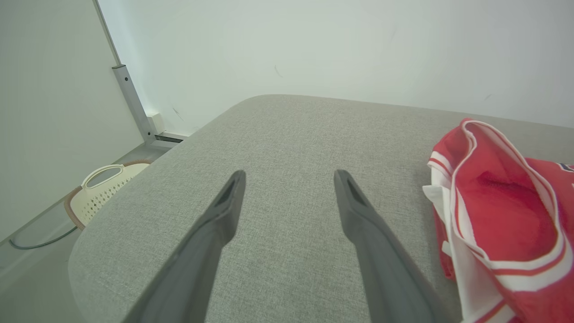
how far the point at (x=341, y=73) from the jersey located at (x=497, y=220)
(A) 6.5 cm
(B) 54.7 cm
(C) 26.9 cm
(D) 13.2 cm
B
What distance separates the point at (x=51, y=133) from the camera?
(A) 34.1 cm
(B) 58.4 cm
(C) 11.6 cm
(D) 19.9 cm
B
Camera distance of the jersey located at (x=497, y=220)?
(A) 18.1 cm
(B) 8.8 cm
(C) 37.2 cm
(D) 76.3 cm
A
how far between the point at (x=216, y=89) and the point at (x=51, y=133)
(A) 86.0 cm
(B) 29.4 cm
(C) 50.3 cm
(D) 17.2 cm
C
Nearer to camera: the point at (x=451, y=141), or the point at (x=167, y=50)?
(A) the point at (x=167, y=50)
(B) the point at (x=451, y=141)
B
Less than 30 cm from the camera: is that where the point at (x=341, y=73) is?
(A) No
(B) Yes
A
